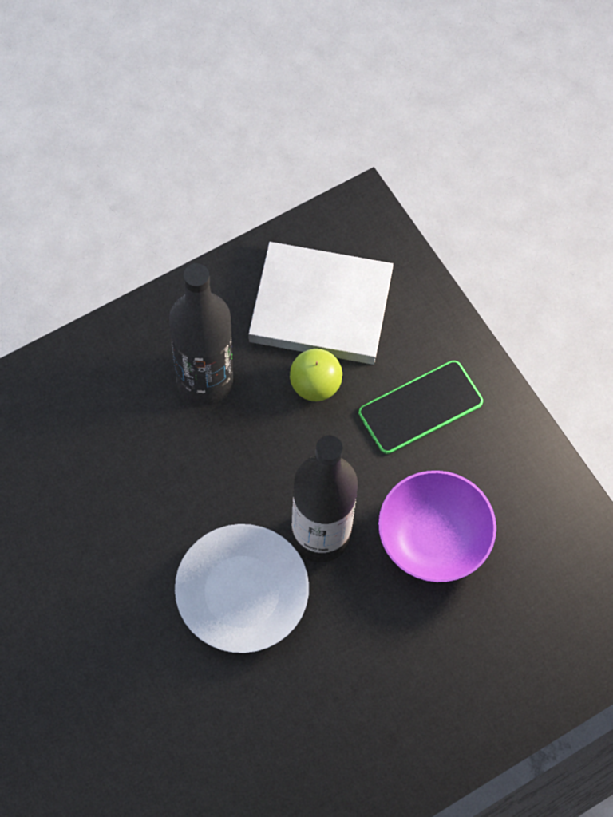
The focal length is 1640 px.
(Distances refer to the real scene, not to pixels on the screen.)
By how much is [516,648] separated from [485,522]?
0.539ft

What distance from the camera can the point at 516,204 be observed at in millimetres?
3246

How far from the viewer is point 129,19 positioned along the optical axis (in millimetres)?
3398

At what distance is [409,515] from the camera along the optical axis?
213.2 cm

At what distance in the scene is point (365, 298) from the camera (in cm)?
223.1

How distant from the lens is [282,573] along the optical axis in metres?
2.094

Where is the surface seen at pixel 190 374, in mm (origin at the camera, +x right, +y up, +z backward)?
(-149, 43, -2106)

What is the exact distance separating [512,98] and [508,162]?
152 mm

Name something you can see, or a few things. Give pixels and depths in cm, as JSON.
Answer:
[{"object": "bottle", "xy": [323, 503], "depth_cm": 192.6}]

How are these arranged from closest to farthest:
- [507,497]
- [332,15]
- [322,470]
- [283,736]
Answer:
[322,470] → [283,736] → [507,497] → [332,15]

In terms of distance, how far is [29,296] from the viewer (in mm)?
3141

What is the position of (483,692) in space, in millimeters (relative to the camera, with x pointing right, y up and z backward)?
(220, -353, -2048)

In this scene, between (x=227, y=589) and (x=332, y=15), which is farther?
(x=332, y=15)

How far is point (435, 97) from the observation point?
3.340 meters

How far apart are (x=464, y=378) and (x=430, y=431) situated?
0.090 metres

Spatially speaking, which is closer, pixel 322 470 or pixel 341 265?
pixel 322 470

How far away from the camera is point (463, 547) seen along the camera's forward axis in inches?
83.34

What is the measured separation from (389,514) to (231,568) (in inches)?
8.42
